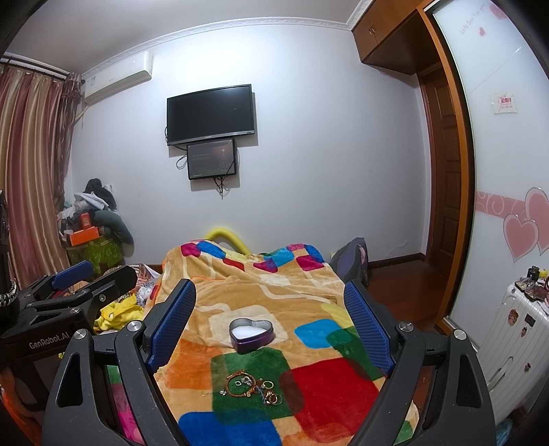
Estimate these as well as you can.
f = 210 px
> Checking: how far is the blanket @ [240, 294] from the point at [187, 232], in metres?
1.32
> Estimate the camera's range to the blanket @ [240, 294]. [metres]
0.60
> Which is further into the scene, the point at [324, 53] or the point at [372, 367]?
point at [324, 53]
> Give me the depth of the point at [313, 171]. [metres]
1.67
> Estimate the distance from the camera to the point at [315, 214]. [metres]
1.76
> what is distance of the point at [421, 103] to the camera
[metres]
1.47
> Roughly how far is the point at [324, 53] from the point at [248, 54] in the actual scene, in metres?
0.69
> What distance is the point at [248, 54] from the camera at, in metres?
1.40
